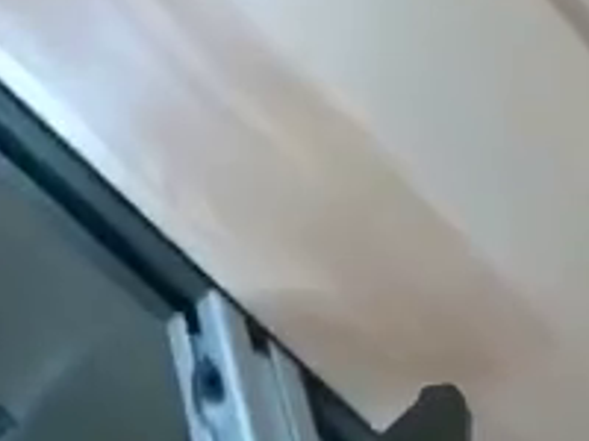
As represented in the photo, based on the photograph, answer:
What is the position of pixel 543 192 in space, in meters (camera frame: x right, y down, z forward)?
(0.045, -0.005, 0.169)

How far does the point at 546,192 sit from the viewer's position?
16.9 cm

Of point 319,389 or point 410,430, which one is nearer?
point 410,430

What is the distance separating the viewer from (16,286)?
1.29 metres

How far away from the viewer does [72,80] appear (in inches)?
7.71

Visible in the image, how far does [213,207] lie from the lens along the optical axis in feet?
0.65

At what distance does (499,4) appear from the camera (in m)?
0.15

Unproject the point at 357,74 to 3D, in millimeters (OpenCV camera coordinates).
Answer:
(12, -26, 171)

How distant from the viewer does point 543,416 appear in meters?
0.20

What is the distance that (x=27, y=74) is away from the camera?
19.9 centimetres

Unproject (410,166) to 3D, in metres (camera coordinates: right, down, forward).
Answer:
(0.022, -0.010, 0.177)

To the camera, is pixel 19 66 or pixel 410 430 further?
pixel 19 66

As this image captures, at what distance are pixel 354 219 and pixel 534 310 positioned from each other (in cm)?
3.9

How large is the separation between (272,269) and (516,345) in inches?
2.08

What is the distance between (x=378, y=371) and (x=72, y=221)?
0.07m

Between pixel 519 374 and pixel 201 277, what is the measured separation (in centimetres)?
7.1

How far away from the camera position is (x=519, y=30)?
0.511 ft

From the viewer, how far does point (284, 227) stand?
0.20 metres

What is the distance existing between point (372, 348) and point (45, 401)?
124.2cm

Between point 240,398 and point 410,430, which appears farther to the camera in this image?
point 240,398

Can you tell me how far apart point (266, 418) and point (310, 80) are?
0.07m
